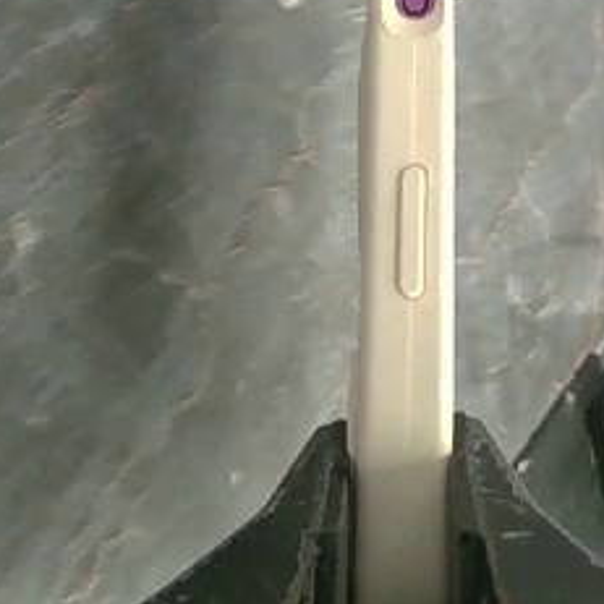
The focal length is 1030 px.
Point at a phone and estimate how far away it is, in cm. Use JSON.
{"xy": [409, 160], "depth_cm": 13.5}
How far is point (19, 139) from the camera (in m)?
0.166
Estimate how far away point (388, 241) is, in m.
0.132
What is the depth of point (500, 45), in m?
0.339
